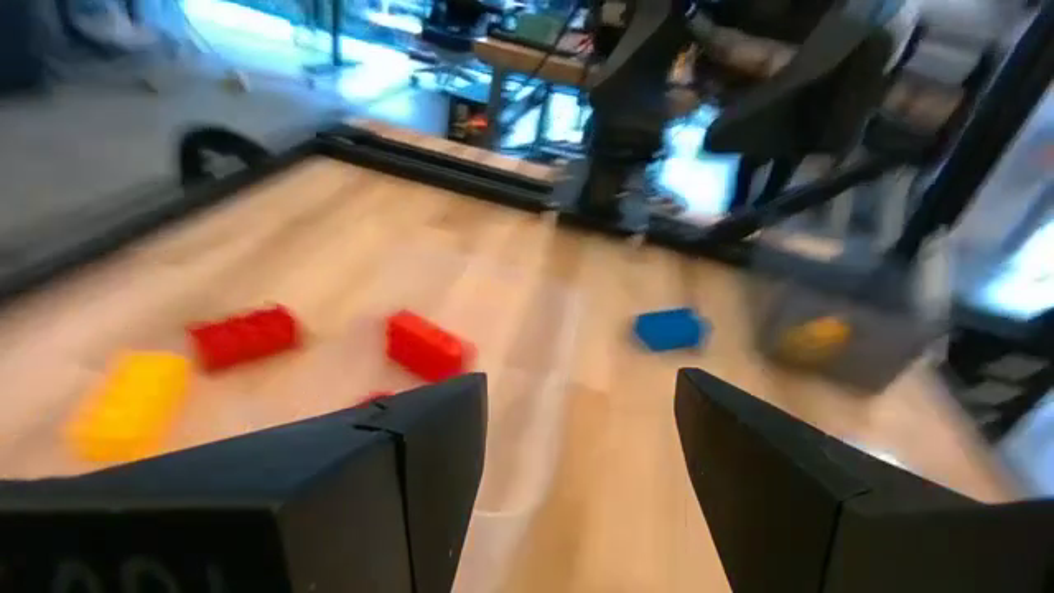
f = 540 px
1. Give me the depth of the red block at x=242, y=338. I need it in cm. Leave out the unit.
35.1
2. Let's figure out how wide the blue block at x=671, y=330 is. I need it in cm. Leave out the unit.
3.6
3. Work out whether the blue block at x=671, y=330 or the yellow-orange block at x=119, y=427 is the more distant one.
blue block
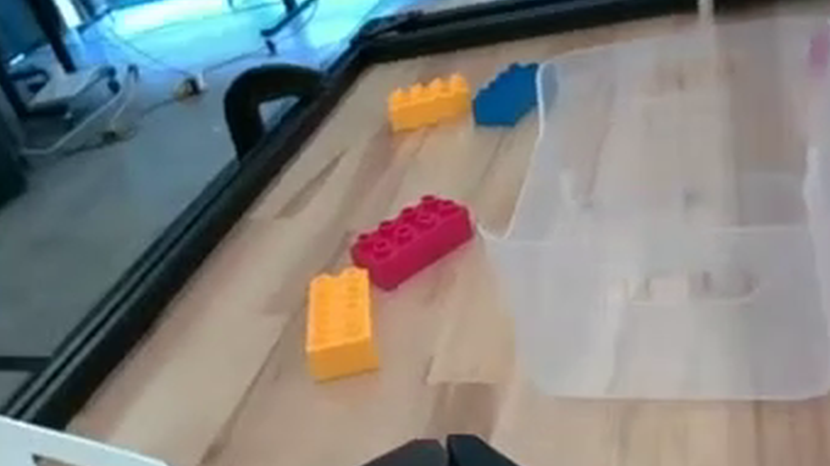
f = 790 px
4. Give me the depth of the red block at x=425, y=230. I need it in cm. Leave out the unit.
44.4
5. Let's figure out how wide the orange brick at x=340, y=330 is. I need it in cm. Leave out the unit.
3.0
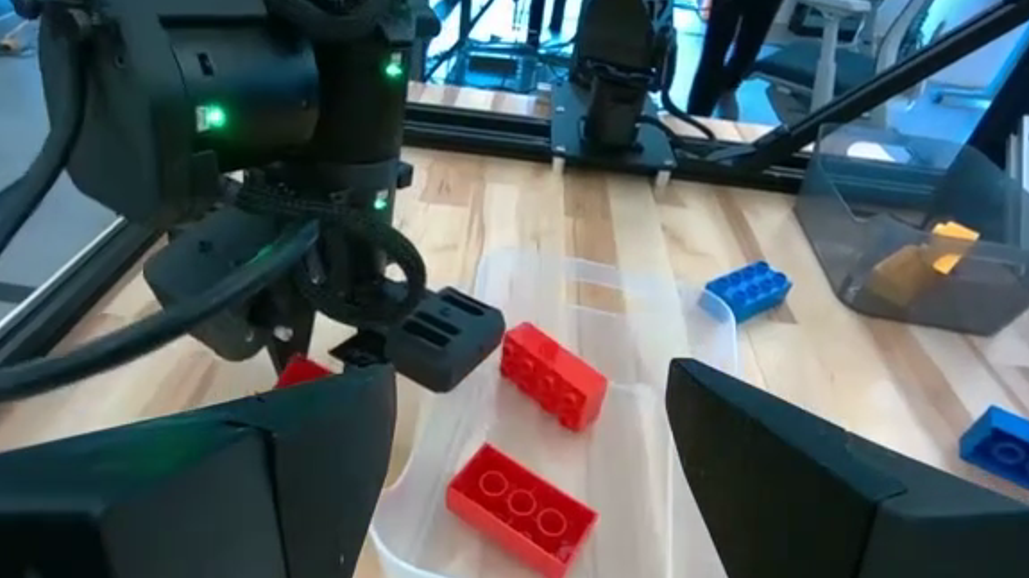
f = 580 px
6. Give me the depth of the blue block at x=752, y=289. I need it in cm. Leave out the unit.
43.1
7. Let's figure out how wide the red block at x=518, y=510 is. I need it in cm. Leave out the unit.
3.4
